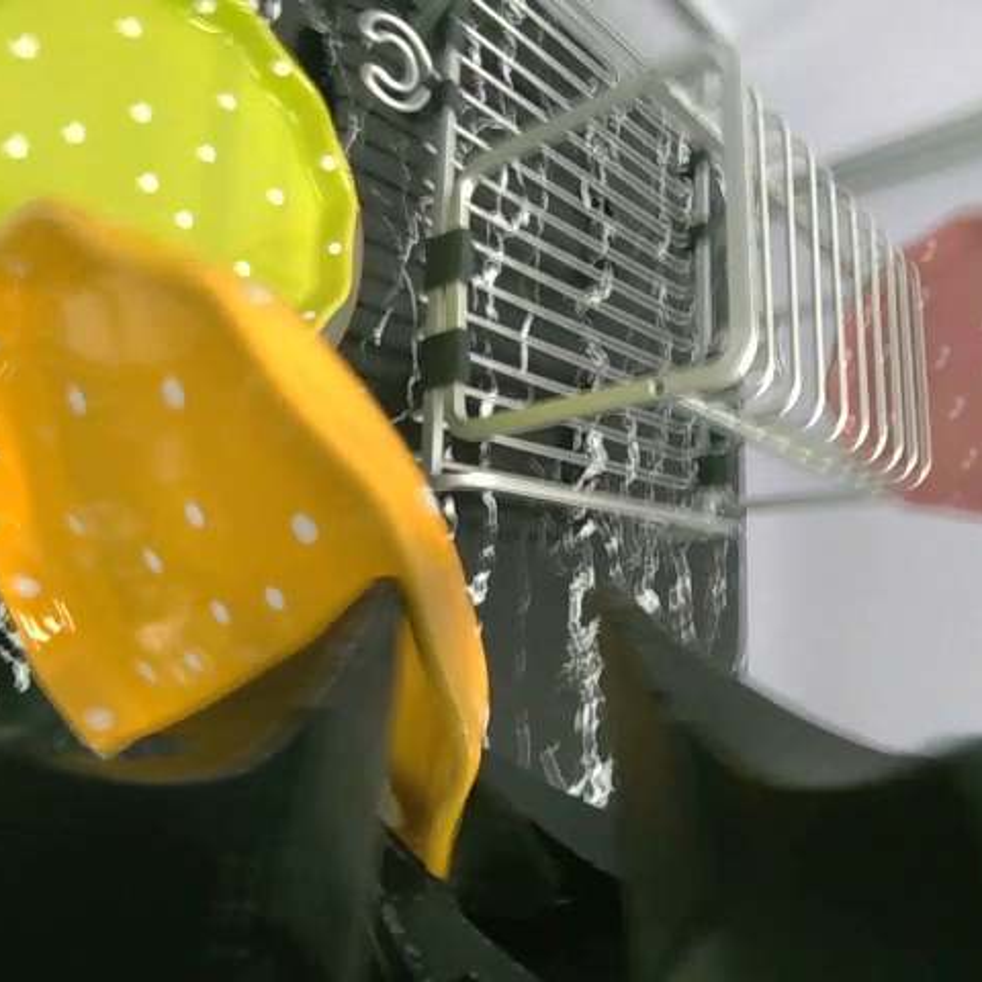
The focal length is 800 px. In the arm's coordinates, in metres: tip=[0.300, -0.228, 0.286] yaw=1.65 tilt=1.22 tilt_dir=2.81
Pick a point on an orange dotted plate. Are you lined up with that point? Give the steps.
Orange dotted plate: at (269, 510)
Spot straight below the gripper: (480, 602)
Offset right in the picture ≈ -0.027 m
Offset up in the picture ≈ 0.017 m
Picture right, in the arm's axes = (cos(yaw), sin(yaw)) = (cos(1.65), sin(1.65)) = (-0.079, 0.997)
Picture up, in the arm's axes = (-sin(yaw), cos(yaw)) = (-0.997, -0.079)
Move = offset right · picture right + offset up · picture up = -0.027 · (-0.079, 0.997) + 0.017 · (-0.997, -0.079) = (-0.015, -0.028) m
New position = tip + move = (0.300, -0.228) + (-0.015, -0.028) = (0.285, -0.256) m
Distance to move = √((-0.015)² + (-0.028)²) = 0.032 m
Lined up (within 0.02 m)? 0.032 ≥ 0.02, so no
